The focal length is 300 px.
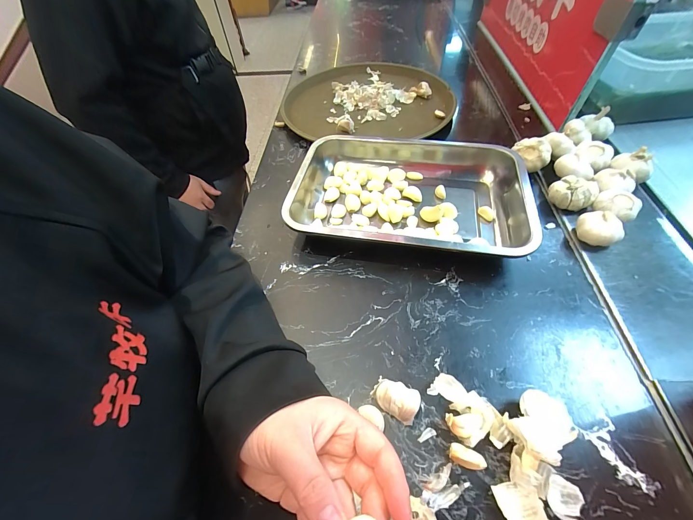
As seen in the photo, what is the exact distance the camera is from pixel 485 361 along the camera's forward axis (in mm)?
306

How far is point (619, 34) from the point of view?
35.9 centimetres

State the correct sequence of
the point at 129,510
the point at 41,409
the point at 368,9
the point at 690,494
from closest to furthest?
1. the point at 41,409
2. the point at 129,510
3. the point at 690,494
4. the point at 368,9

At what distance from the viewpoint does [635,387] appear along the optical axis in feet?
0.915

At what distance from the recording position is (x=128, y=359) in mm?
173

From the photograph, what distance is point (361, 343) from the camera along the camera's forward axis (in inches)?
12.84

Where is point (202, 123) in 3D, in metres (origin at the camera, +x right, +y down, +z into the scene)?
(-0.335, -0.318, 0.693)

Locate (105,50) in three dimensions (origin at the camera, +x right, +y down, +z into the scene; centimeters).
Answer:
(-41.0, -35.6, 50.7)

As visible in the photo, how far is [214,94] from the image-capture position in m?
0.673

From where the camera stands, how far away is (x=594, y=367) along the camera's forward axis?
294 millimetres

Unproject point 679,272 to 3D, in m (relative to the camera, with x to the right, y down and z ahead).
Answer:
(0.378, 0.015, 0.337)

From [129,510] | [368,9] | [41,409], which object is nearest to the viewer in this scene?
[41,409]

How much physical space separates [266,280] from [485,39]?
716 millimetres

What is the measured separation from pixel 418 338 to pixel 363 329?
6.0 cm

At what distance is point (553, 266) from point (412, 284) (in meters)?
0.174

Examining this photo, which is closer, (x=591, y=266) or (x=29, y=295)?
(x=29, y=295)

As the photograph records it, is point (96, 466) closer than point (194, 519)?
Yes

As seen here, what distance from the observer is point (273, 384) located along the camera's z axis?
21.6 cm

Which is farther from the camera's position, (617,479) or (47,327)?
(617,479)

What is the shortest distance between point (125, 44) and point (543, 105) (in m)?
0.725

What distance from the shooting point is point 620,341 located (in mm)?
304

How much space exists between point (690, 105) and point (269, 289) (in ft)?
2.269

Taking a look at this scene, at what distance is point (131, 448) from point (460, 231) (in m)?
0.385
